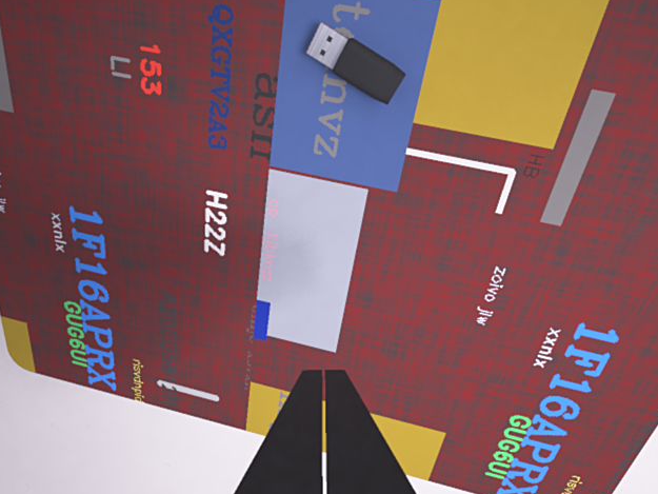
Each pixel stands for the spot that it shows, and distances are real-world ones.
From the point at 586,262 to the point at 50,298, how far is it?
0.28 m

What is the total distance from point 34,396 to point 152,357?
0.346 feet

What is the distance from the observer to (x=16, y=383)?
295 mm

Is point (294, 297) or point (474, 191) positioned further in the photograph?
point (294, 297)

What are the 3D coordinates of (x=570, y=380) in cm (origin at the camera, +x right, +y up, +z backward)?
(11.5, -6.4, -21.4)

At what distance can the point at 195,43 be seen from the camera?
0.18 meters

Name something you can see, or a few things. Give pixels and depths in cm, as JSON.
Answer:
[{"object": "plug", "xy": [356, 63], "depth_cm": 16.5}]

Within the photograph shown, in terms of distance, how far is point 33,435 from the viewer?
1.035ft

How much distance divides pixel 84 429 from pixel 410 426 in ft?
0.71

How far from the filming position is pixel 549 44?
0.524ft

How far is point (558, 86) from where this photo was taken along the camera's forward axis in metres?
0.17

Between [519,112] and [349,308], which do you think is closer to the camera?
[519,112]

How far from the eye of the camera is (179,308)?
242mm

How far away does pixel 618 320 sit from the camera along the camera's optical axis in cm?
19.7

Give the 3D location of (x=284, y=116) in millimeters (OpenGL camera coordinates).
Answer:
(-19, 55, -188)

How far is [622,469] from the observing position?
0.754 ft

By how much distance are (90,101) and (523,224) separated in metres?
0.20

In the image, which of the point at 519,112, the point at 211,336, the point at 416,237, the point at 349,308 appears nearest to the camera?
the point at 519,112
